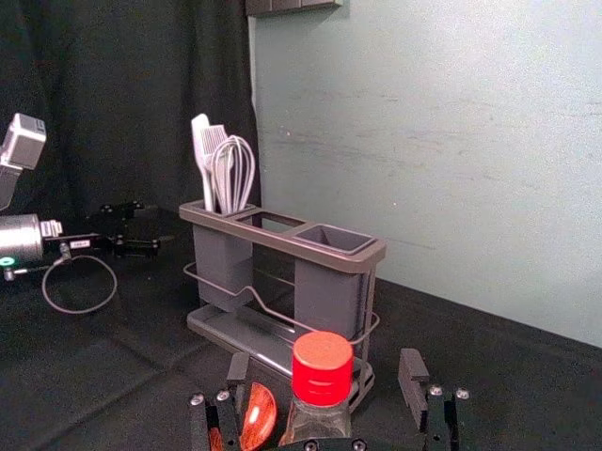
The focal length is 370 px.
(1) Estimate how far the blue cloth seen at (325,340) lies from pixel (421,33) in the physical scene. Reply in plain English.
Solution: I can't tell, because I don't see any blue cloth.
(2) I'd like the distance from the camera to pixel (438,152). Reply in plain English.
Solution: From the lens, pixel (438,152) is about 783 mm away.
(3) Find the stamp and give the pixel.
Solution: I can't see the stamp here.
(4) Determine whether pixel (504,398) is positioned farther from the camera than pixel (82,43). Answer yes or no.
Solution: No.
